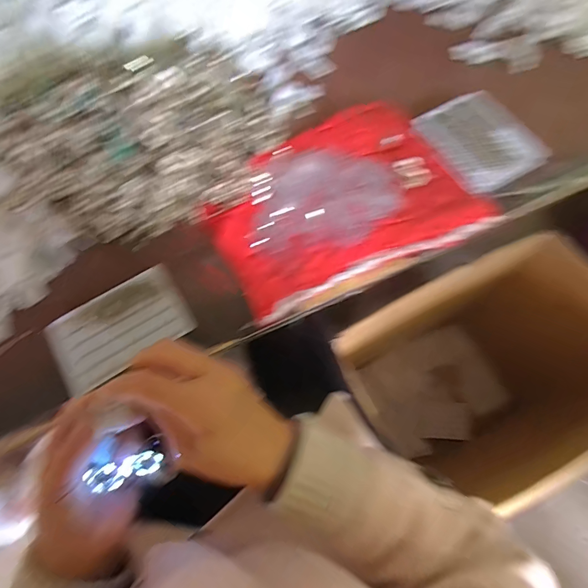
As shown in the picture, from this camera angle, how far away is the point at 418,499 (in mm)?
270

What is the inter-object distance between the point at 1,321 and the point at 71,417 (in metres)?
0.224

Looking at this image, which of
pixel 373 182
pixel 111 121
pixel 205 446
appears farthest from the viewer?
pixel 373 182

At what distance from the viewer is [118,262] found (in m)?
0.420

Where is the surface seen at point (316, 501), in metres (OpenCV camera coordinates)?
(0.016, 0.143, 0.252)

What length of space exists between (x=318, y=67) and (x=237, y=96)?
0.535 ft

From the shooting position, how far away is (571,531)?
91.1 cm

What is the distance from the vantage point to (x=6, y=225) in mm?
404

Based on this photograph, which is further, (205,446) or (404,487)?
(404,487)

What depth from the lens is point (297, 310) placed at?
407 millimetres

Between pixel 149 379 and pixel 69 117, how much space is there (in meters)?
0.276

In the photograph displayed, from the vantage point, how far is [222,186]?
0.446 meters

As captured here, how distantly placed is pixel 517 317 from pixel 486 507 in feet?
2.481

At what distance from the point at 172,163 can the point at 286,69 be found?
260 mm

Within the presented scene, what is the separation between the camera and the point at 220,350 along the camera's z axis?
1.290 feet

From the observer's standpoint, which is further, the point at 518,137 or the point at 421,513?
the point at 518,137

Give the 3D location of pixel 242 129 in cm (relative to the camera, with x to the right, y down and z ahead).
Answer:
(-6.6, -21.1, 47.0)

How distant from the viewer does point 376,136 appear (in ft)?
1.582

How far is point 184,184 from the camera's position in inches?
16.82

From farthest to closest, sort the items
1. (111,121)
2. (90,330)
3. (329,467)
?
1. (90,330)
2. (111,121)
3. (329,467)

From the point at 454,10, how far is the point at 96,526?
0.823 meters

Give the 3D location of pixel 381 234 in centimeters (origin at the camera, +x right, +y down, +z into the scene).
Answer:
(10.3, -7.1, 43.2)

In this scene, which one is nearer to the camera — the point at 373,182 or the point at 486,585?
the point at 486,585
